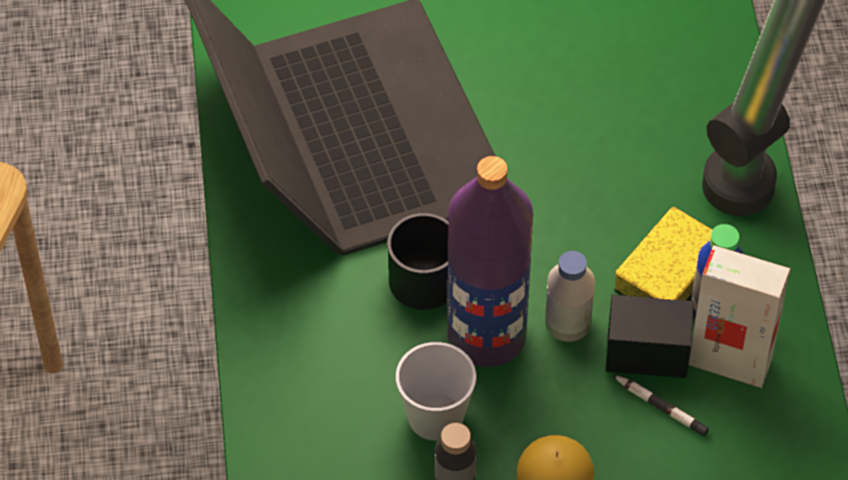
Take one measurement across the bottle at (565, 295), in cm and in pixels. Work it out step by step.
Physical size ≈ 5.0 cm
Edges: (547, 294), (593, 297)
Size in the image = √((593 - 547)² + (297 - 294)²) = 46 px
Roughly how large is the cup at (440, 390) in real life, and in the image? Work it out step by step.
Physical size ≈ 9.0 cm
Edges: (425, 344), (451, 423)
Size in the image = √((451 - 425)² + (423 - 344)²) = 83 px
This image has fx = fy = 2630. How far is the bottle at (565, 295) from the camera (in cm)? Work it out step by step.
Depth = focal length × physical size / size in the image = 2630 × 5.0 / 46 = 285.9 cm
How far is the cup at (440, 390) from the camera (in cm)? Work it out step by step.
Depth = focal length × physical size / size in the image = 2630 × 9.0 / 83 = 285.2 cm
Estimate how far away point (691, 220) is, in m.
2.954
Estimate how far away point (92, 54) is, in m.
4.191
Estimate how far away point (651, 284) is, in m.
2.905
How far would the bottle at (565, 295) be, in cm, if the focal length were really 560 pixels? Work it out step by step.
Depth = focal length × physical size / size in the image = 560 × 5.0 / 46 = 60.9 cm
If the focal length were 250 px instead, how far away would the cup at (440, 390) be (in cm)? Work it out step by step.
Depth = focal length × physical size / size in the image = 250 × 9.0 / 83 = 27.1 cm
